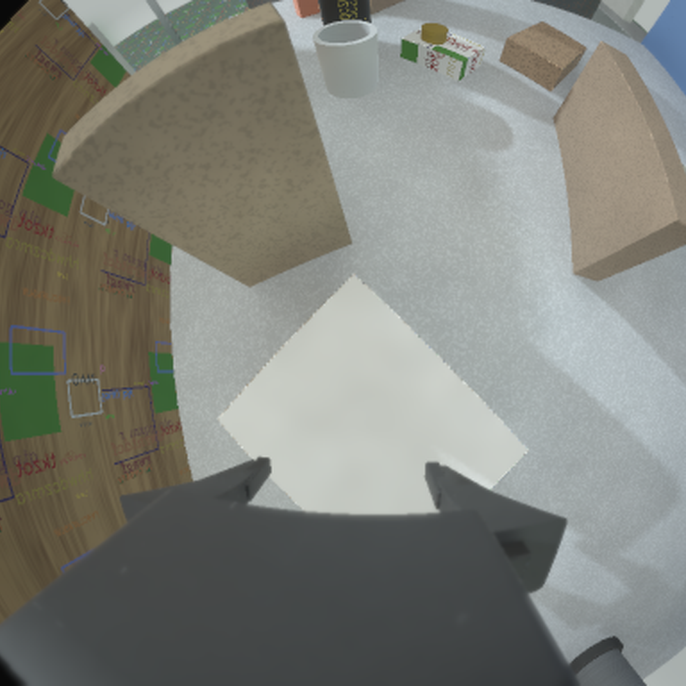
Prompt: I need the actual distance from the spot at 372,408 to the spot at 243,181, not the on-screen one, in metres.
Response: 0.12

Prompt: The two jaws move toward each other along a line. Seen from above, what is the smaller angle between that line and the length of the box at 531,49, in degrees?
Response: 51

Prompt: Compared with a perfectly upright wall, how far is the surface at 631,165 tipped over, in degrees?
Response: 0

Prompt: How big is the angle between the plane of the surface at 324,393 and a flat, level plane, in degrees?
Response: 0

